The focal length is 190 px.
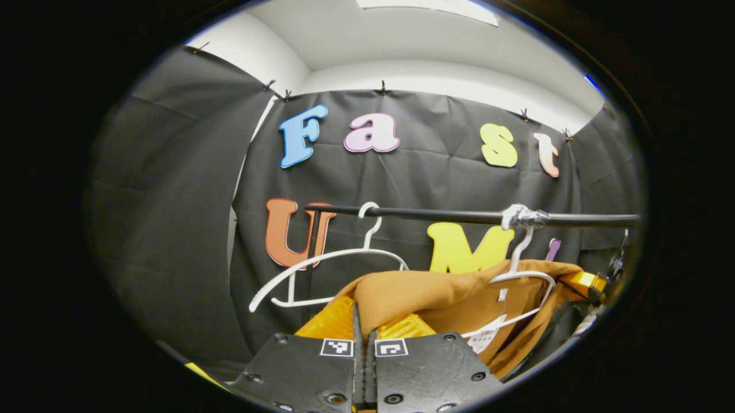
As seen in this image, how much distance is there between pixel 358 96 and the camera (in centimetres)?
71.6

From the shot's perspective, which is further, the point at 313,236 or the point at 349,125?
the point at 349,125

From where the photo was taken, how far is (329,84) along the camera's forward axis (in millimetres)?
1295

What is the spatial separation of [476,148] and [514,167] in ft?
0.62

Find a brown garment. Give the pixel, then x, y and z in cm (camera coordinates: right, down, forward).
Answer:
[419, 295], at (3.8, 6.9, 11.4)

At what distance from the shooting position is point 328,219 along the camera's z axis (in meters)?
0.62

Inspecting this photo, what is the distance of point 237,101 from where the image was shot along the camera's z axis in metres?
0.54

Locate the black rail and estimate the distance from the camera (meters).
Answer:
[436,216], 0.219 meters

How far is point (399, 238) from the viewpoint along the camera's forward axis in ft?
1.87

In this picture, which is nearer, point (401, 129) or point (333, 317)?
point (333, 317)

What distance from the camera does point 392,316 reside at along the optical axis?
0.307ft

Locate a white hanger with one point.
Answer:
(525,274)

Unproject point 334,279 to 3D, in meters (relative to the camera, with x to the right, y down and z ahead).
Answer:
(-0.109, 0.265, 0.579)

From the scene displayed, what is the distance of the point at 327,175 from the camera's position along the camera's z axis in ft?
2.14

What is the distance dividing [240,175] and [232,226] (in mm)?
265

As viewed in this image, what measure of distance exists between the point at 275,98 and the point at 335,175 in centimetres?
71.4

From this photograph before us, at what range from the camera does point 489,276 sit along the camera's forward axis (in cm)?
14.4

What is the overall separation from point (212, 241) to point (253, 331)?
0.56 metres

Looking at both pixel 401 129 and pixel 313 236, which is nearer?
pixel 313 236

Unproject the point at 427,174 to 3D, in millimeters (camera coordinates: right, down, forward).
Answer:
(211, -145, 600)
